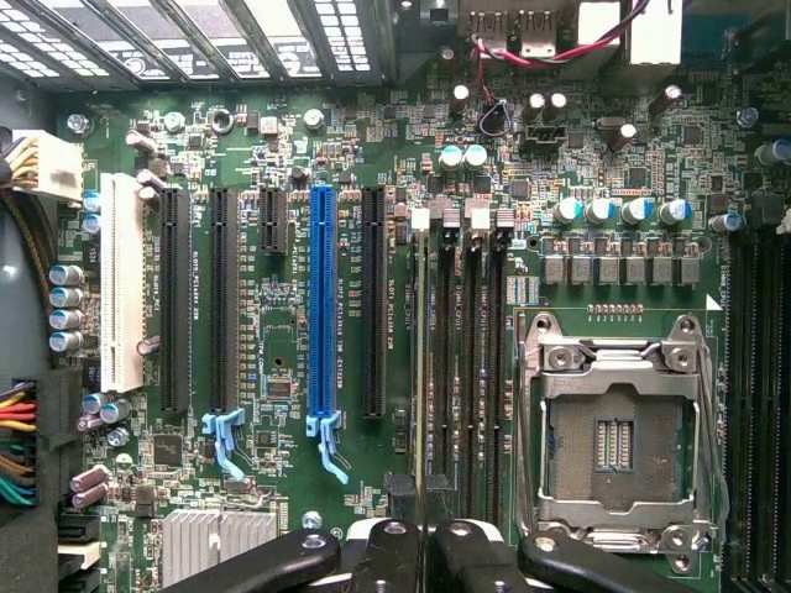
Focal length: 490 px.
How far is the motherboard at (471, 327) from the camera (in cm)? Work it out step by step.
Real size ≈ 27.2 cm
Endpoints: (59, 328), (726, 327)
Size in the image = √((726 − 59)² + (328 − 327)²) = 667 px
Distance = focal length × real size / size in the image = 490 × 27.2 / 667 = 20.0 cm
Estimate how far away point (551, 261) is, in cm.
19.2
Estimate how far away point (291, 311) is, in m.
0.20
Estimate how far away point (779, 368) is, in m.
0.19
